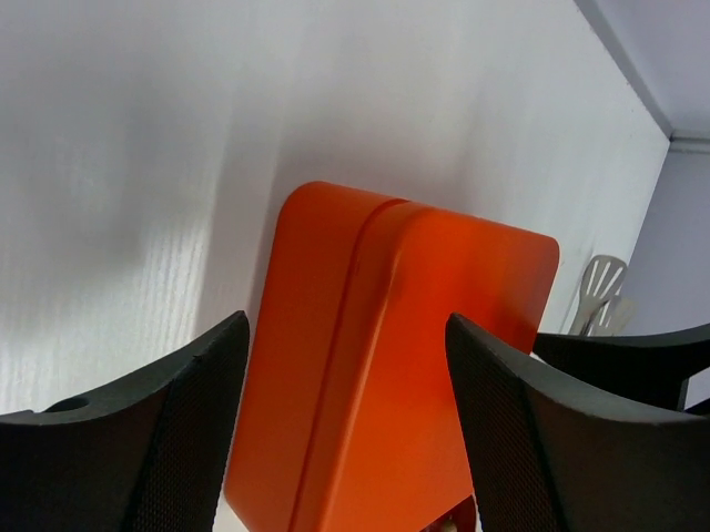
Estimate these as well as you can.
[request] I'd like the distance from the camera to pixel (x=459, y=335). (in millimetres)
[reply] The camera is 129 mm from pixel (x=459, y=335).
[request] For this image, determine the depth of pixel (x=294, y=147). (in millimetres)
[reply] Pixel (x=294, y=147) sits about 195 mm away.
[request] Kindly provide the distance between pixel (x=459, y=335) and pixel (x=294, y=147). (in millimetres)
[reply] approx 115 mm
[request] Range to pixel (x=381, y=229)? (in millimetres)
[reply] It's roughly 165 mm from the lens.
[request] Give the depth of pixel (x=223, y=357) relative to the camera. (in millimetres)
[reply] It's 116 mm away.
